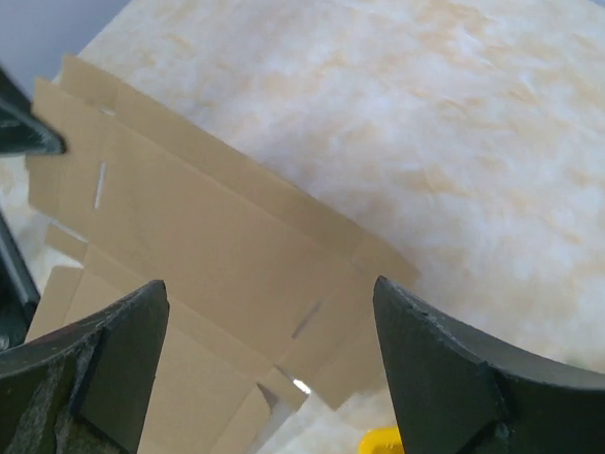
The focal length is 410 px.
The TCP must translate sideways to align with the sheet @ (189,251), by 7 cm to the left.
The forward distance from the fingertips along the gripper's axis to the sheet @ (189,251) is 11 cm.
